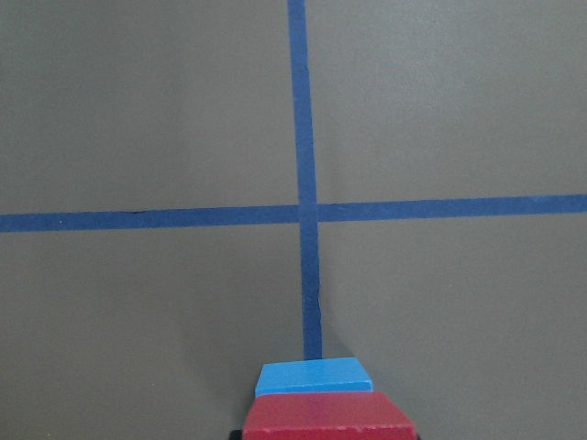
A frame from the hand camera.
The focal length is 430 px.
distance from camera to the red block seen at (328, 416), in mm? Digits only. 138
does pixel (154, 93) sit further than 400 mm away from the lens no
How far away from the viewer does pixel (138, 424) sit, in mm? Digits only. 225
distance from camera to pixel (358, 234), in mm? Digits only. 231
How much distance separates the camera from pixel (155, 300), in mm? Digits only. 231
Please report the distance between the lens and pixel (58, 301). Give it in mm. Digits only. 232
